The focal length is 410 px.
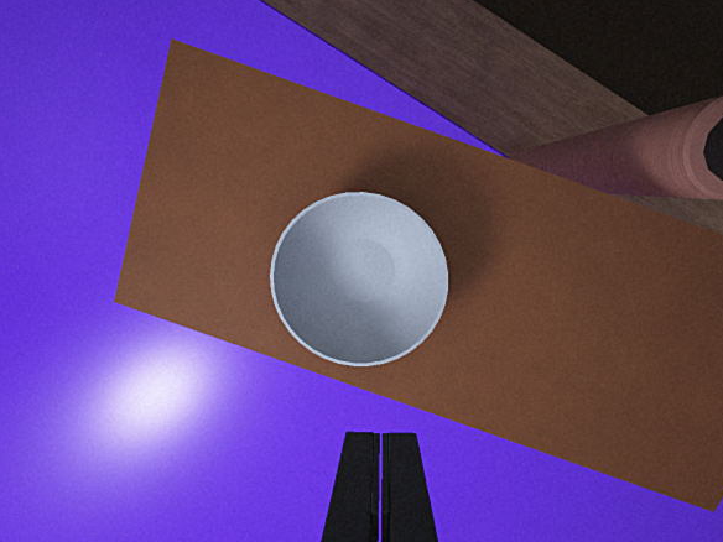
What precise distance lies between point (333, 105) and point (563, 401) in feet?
1.220

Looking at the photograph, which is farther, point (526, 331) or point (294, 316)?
point (526, 331)

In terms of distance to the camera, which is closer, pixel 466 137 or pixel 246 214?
pixel 466 137

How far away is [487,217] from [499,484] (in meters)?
0.290

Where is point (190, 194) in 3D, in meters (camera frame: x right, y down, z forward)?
(-0.168, -0.075, 0.405)

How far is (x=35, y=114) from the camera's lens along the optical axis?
40.3cm

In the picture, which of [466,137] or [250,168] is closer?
[466,137]

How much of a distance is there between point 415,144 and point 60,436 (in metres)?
0.508

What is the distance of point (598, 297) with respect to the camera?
1.274 ft

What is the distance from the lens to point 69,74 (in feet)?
1.285

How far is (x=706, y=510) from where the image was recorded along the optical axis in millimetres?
425

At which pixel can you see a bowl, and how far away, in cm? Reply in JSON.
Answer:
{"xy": [359, 279], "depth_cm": 40.3}

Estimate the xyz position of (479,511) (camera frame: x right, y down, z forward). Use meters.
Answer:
(0.131, 0.265, 0.450)

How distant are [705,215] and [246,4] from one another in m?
1.075

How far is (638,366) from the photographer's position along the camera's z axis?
1.309 ft

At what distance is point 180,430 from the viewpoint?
46.3 centimetres

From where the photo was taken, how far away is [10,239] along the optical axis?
0.433m

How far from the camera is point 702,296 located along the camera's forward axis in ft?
1.243
